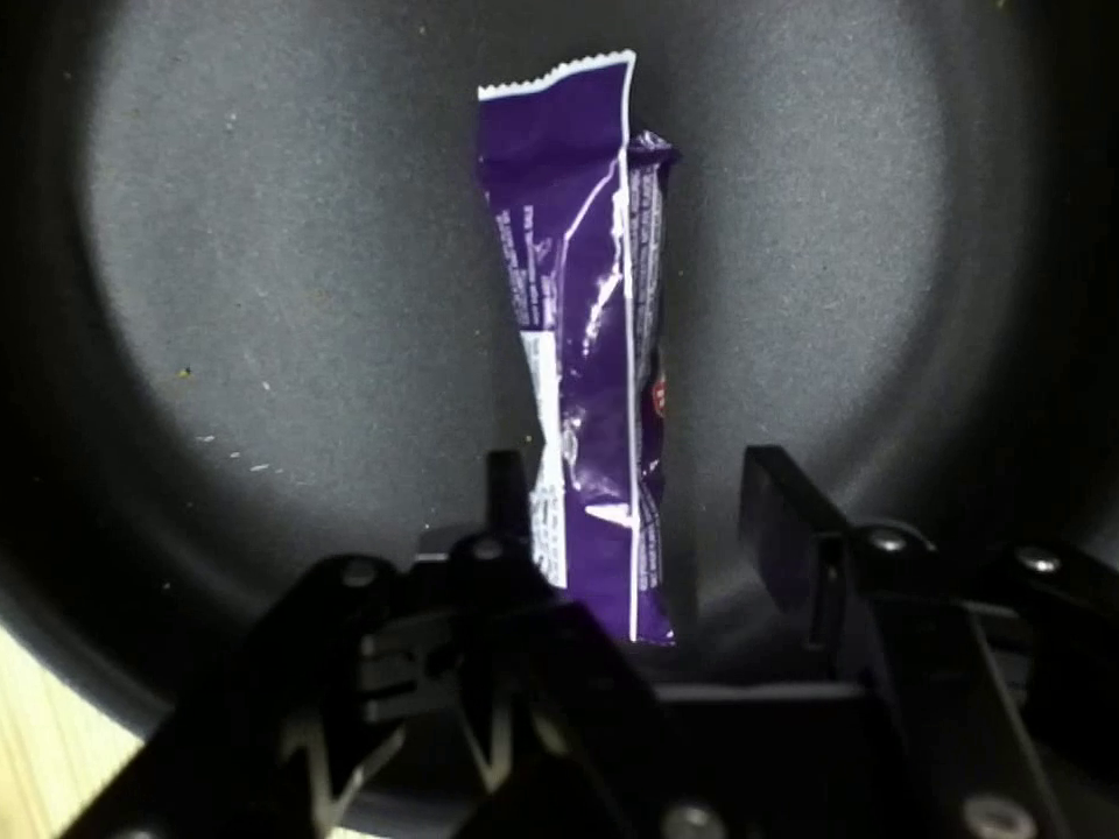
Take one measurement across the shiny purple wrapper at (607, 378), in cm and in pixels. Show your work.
Physical size ~ 14.9 cm
Edge pixels: (562, 65), (645, 641)
Apparent size = sqrt((645 - 562)**2 + (641 - 65)**2) = 582 px
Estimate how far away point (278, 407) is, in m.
0.239
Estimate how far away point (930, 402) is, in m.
0.211
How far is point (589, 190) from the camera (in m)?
0.186
